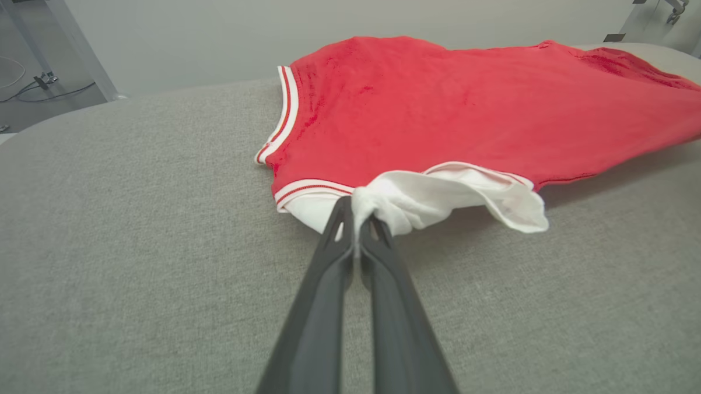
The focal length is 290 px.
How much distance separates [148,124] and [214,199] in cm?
14.8

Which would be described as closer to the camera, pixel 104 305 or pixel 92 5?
pixel 104 305

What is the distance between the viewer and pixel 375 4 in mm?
519

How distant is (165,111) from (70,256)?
0.582ft

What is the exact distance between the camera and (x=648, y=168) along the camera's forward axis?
0.238m

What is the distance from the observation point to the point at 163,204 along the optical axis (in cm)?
21.0

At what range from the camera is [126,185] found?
0.223m

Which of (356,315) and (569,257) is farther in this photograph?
(569,257)

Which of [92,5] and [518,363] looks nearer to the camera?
[518,363]

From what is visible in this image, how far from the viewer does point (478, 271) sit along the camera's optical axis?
0.592 feet

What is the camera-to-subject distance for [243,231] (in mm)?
195

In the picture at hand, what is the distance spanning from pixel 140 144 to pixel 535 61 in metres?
0.457

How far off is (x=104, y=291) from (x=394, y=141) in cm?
23.1

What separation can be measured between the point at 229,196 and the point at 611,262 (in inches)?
10.61

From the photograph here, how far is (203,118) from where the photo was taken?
0.285 meters

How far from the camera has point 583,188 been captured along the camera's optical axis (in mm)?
222

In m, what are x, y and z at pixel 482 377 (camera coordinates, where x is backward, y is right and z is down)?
(-0.149, 0.068, 0.093)

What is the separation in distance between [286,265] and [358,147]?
0.113 m

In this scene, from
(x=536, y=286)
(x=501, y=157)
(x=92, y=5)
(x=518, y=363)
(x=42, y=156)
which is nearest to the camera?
(x=518, y=363)

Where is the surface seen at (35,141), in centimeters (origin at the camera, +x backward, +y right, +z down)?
(-27.9, -33.6, -5.8)

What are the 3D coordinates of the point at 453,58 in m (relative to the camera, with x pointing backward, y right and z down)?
(-0.338, 0.126, -0.169)

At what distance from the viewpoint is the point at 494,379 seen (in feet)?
0.486

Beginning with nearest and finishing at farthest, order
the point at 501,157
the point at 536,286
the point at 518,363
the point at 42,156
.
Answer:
1. the point at 518,363
2. the point at 536,286
3. the point at 501,157
4. the point at 42,156
